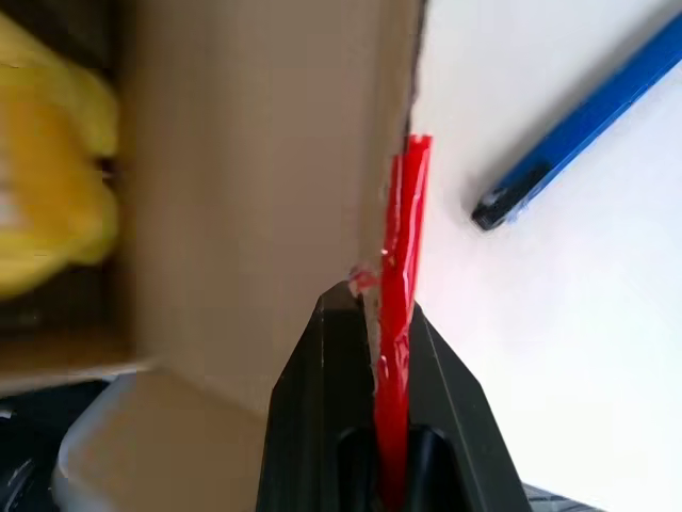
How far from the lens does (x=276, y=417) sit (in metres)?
0.061

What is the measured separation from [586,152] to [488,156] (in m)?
0.044

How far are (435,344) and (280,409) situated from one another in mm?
28

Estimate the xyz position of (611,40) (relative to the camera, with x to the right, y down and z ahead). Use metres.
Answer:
(0.121, -0.092, 0.180)

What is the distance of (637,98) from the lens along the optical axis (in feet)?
0.562

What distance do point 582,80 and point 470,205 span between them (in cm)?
7.2

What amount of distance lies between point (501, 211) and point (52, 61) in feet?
0.626

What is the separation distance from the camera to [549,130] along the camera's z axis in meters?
0.189

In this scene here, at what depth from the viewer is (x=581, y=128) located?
175 mm

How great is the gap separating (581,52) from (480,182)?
69 millimetres

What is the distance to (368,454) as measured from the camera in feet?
0.194

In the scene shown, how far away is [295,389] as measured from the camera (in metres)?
0.064

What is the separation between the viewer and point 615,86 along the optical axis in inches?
6.90

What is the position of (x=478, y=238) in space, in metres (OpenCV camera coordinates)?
(0.071, -0.008, 0.201)

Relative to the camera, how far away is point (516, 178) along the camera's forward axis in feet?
0.590

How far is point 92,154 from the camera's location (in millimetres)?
177

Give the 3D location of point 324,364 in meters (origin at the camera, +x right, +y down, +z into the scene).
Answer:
(-0.001, 0.017, 0.066)

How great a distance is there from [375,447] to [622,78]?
7.59 inches
